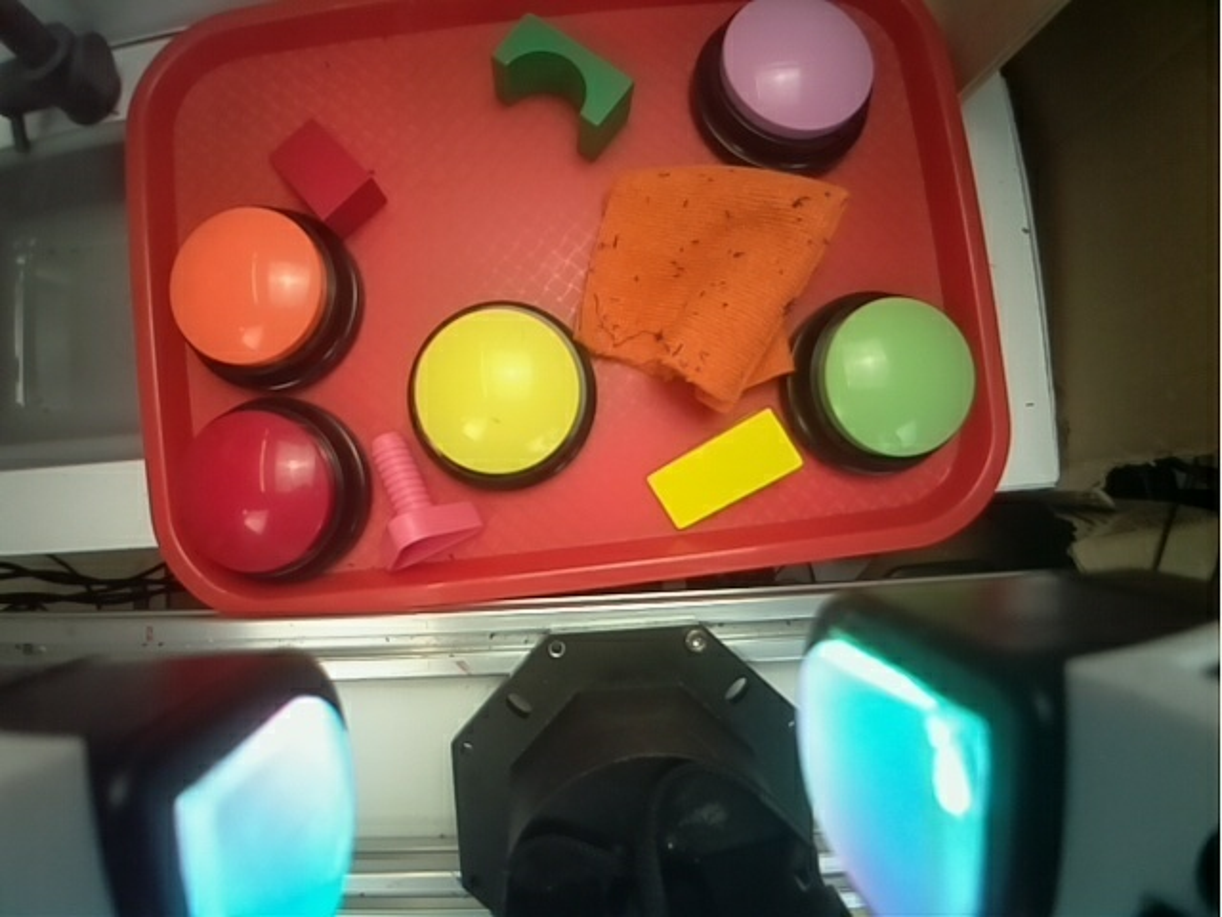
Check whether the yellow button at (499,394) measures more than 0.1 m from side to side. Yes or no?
no
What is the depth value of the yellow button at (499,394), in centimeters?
I'd estimate 27.1 cm.
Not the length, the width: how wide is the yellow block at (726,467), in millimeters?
Around 31 mm, I'd say.
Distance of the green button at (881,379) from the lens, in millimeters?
Approximately 272 mm.
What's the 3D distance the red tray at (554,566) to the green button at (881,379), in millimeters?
Estimated: 167 mm.
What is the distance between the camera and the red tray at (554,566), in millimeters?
Its depth is about 290 mm.
